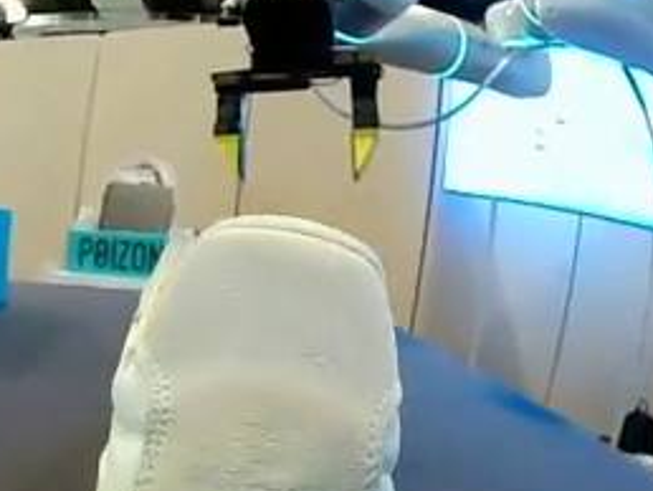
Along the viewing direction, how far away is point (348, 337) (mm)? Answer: 90
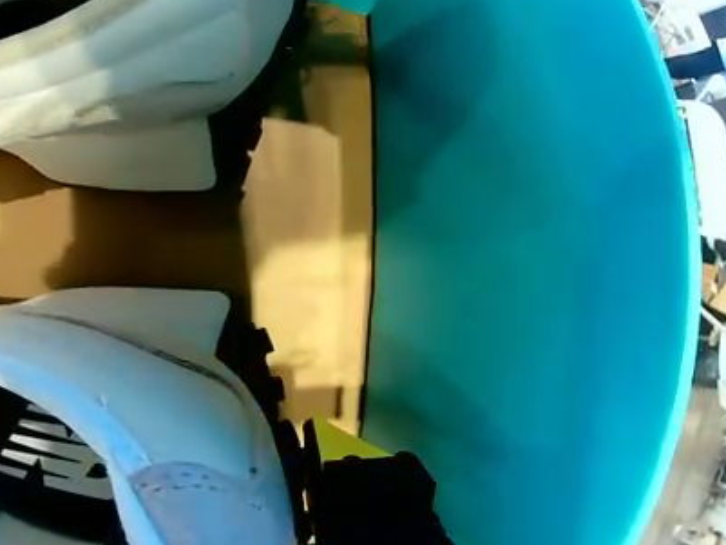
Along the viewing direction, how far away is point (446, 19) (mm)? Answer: 117
